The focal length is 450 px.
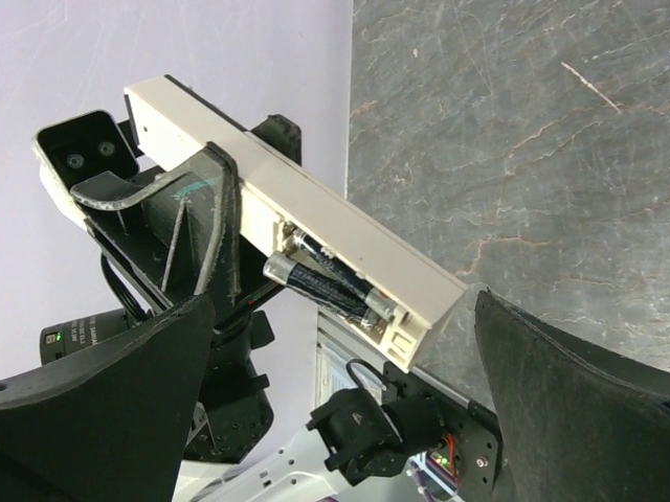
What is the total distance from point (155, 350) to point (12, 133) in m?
0.579

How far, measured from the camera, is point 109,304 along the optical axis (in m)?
0.630

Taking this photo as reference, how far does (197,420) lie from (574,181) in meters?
0.341

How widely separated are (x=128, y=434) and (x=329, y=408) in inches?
15.86

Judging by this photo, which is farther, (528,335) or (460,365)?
(460,365)

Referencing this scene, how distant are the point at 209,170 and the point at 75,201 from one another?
0.368ft

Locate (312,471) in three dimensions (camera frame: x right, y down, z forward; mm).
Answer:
(-22, 214, 438)

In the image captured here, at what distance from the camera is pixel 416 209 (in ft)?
1.789

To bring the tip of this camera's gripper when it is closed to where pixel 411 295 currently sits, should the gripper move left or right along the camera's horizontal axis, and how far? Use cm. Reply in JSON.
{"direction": "right", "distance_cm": 2.0}

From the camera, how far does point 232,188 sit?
0.491 ft

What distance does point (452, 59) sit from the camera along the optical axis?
0.474 m

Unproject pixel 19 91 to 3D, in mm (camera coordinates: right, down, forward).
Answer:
(-372, -189, 539)

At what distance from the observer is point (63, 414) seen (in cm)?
7.3

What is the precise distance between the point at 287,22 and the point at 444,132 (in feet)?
1.106

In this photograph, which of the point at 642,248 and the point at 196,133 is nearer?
the point at 196,133

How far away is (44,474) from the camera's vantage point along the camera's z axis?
2.69 inches

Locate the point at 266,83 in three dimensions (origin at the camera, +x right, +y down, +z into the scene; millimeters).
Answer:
(-102, -251, 676)

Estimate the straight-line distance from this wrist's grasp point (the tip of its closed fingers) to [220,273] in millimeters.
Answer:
55

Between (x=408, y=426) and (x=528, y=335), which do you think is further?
(x=408, y=426)

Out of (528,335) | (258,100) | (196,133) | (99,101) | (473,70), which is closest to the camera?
(528,335)

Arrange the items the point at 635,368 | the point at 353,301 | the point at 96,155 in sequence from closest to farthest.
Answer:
1. the point at 635,368
2. the point at 353,301
3. the point at 96,155

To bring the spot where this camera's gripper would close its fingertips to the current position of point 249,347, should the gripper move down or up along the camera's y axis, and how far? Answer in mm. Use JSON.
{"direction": "down", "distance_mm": 49}

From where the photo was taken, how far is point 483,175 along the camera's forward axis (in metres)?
0.449

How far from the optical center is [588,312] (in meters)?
0.360

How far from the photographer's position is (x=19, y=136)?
54.8 cm

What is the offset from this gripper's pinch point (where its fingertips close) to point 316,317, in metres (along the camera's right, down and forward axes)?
(-0.034, 0.100, 0.650)
